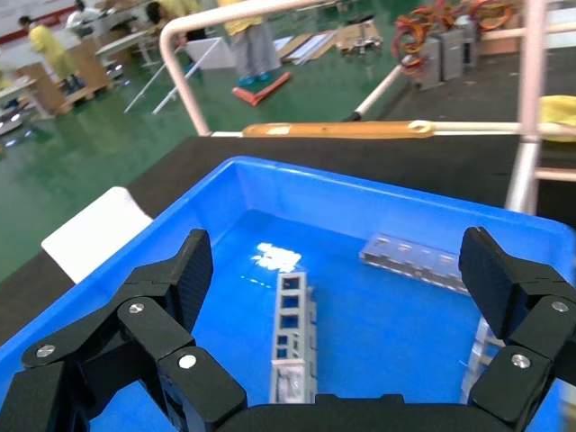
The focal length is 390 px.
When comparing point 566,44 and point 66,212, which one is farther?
point 66,212

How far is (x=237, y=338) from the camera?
0.365 m

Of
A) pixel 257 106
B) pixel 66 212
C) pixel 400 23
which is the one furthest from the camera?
pixel 257 106

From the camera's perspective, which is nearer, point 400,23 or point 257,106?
point 400,23

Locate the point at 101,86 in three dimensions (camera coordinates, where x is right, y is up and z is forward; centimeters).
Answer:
(-244.2, 169.6, 529.5)

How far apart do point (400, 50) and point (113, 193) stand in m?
1.061

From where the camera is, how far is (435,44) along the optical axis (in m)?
1.251

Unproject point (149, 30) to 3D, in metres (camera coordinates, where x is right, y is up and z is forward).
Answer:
(-1.917, 2.592, 5.589)

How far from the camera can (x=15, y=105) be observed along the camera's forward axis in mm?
4911

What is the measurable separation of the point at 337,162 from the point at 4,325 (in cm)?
50.0

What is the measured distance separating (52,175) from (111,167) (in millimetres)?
560

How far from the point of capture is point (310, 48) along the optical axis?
16.091ft

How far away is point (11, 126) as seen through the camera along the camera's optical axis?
15.742 ft

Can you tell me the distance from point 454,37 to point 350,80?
290.0 centimetres

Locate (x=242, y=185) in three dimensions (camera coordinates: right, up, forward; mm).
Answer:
(-56, 38, 497)

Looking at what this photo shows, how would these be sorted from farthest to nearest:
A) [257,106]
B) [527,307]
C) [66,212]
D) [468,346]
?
[257,106]
[66,212]
[468,346]
[527,307]

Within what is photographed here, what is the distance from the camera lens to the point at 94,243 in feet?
1.693

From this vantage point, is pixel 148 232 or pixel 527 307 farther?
pixel 148 232

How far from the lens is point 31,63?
4905 mm

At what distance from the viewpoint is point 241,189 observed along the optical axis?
0.498 metres

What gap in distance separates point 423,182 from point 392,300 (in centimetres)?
21.7

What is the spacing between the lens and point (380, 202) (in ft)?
1.292

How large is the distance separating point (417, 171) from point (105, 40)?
6.038 metres
